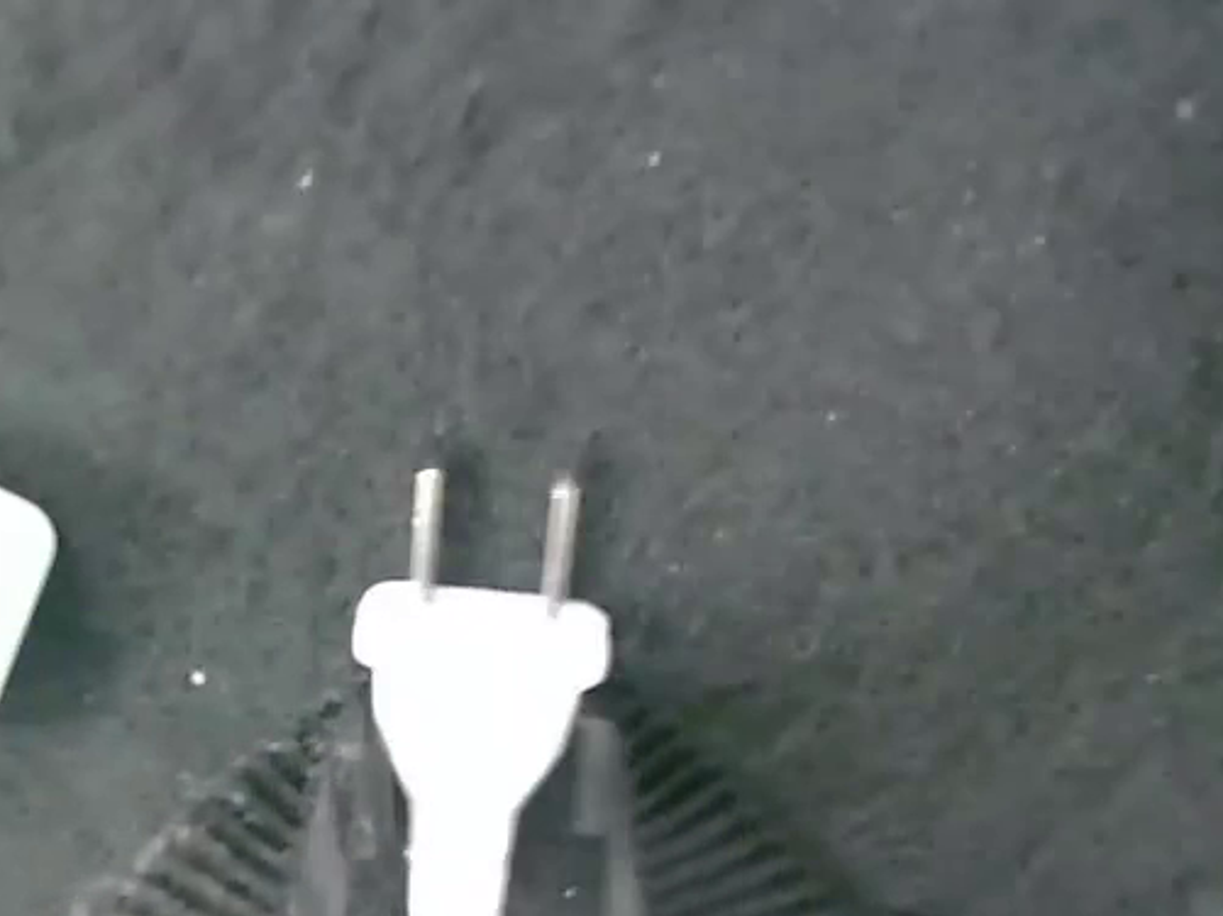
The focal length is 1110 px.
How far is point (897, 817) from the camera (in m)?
0.12
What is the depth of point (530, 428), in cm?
10.6
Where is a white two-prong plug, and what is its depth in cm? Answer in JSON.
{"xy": [484, 672], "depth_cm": 10.9}
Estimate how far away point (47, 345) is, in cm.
10.3
